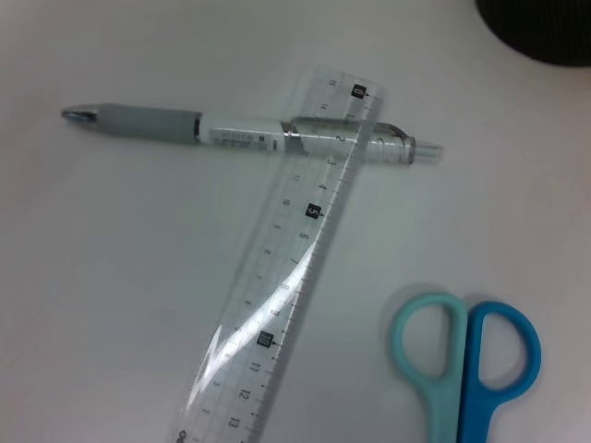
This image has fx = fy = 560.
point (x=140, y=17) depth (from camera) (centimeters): 24.0
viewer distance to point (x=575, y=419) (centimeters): 19.7
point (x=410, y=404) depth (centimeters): 20.0
